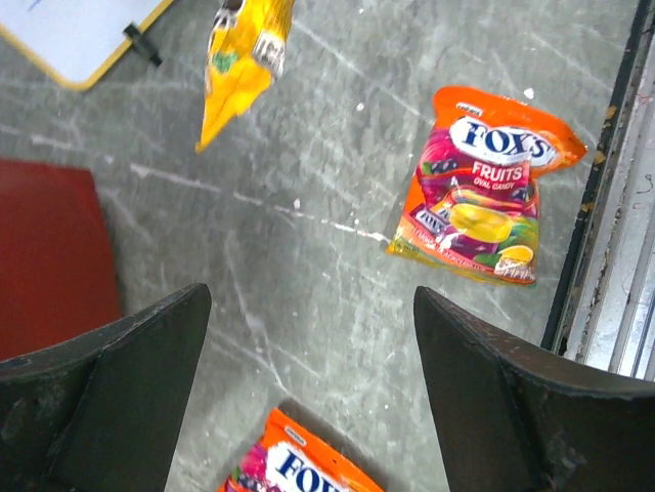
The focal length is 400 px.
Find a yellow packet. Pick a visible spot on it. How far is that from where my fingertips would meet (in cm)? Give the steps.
Where the fingertips would meet: pixel (329, 299), depth ≈ 14.9 cm
Yellow packet: pixel (247, 48), depth ≈ 19.4 cm
Ahead = object depth - fingertip depth = 19.4 - 14.9 = 4.5 cm
Right of the fingertips ≈ -4.0 cm
Down from the fingertips ≈ -11.6 cm
Straight-line distance = sqrt(ahead^2 + right^2 + down^2) = sqrt(4.5^2 + (-4.0)^2 + (-11.6)^2) = 13.1 cm
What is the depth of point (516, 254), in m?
0.332
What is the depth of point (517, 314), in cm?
36.7
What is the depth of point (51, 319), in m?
0.261
